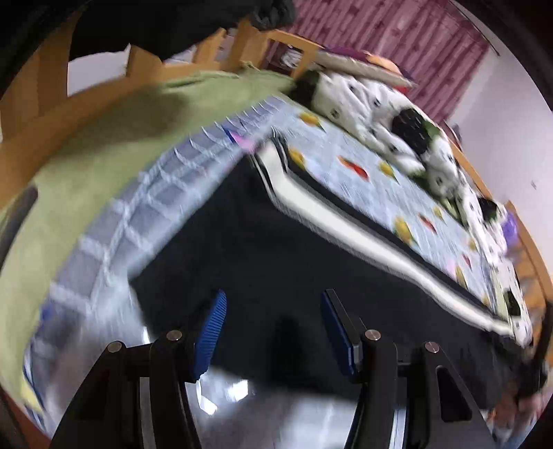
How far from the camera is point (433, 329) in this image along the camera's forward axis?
20.4 centimetres

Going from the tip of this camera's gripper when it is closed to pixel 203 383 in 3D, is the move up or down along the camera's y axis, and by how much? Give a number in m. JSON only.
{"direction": "down", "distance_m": 0.051}

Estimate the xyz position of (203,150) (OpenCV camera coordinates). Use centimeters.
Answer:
(-8.7, -11.2, 23.9)

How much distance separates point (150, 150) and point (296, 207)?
0.588ft

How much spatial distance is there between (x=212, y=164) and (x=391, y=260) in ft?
0.816

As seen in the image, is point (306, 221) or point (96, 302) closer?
point (96, 302)

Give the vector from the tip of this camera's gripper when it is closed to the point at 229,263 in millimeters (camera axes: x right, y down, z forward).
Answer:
(-33, -17, 29)

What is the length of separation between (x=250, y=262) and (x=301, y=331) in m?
0.066

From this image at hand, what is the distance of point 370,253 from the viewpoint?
23.1cm

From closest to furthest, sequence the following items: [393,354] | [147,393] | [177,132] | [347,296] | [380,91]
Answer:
[393,354], [147,393], [347,296], [177,132], [380,91]

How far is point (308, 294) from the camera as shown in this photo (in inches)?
6.71

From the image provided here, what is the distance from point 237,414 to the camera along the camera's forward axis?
95 mm

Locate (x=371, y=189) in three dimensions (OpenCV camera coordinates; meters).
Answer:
(0.189, -0.098, 0.371)

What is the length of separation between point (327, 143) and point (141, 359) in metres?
0.468

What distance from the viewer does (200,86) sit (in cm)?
38.1

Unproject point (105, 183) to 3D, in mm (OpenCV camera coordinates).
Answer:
(-153, -52, 145)

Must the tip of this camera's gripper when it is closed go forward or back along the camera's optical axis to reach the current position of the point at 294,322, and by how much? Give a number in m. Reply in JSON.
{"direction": "forward", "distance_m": 0.020}

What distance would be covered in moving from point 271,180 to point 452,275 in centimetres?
44.5

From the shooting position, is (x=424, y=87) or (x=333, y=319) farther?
(x=424, y=87)

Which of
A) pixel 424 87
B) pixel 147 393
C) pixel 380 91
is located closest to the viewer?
pixel 147 393

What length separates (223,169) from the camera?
23.3cm

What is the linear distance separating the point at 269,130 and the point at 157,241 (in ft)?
0.993

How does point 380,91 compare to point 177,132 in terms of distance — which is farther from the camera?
point 380,91

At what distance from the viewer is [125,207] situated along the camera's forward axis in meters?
0.129

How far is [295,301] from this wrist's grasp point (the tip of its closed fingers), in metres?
0.039

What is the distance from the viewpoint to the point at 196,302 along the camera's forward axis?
13.2cm

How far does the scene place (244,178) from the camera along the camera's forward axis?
21.4 cm
